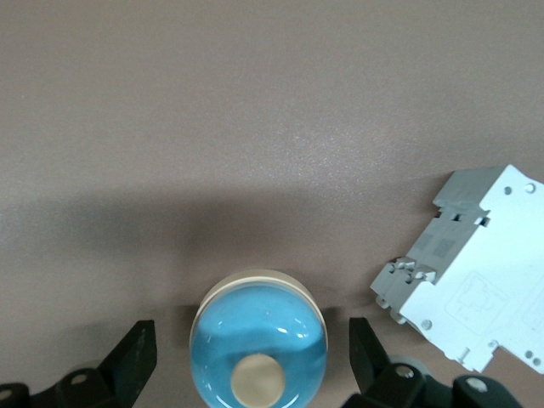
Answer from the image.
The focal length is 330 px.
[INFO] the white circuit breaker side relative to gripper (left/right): Right
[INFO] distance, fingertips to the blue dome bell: 41 millimetres
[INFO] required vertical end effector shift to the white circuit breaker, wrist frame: Up: 38 millimetres
